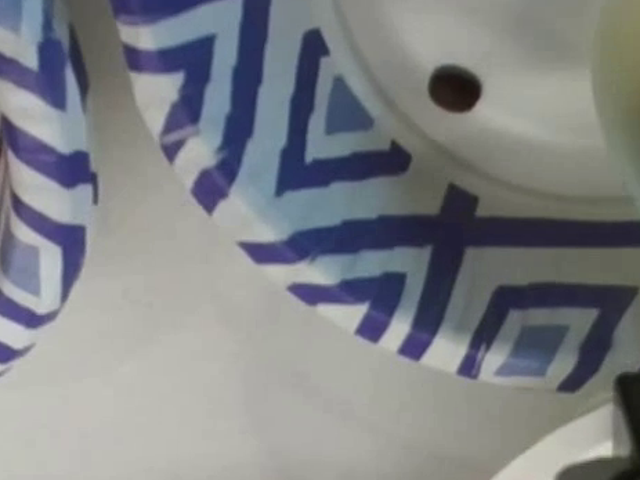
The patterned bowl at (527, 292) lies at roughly 196 millimeters from the camera.
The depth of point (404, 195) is 200 millimeters.
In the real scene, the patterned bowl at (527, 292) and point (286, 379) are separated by 69 millimeters, point to point.
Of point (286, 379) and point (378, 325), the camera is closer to point (378, 325).
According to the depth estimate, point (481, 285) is 197 millimeters from the camera.
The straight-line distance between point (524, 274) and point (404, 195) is 28 millimeters.
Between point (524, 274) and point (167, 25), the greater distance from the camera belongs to point (524, 274).
